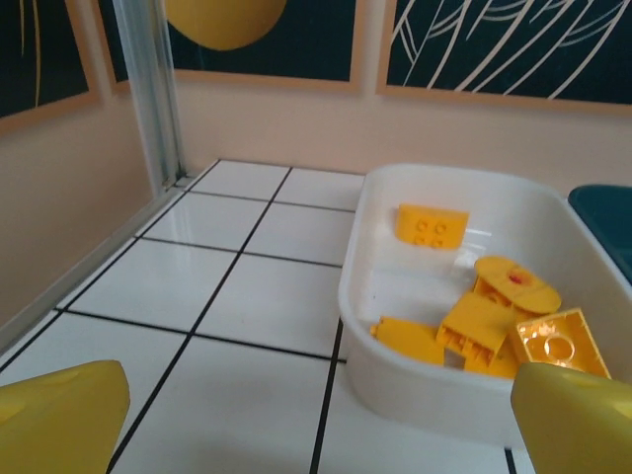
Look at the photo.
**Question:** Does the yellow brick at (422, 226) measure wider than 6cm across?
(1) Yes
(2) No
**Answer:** 2

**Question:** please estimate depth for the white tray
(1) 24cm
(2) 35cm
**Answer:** 2

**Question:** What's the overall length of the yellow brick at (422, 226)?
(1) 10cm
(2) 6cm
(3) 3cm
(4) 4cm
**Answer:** 2

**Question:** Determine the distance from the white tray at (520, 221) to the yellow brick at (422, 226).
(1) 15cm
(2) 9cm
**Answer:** 2

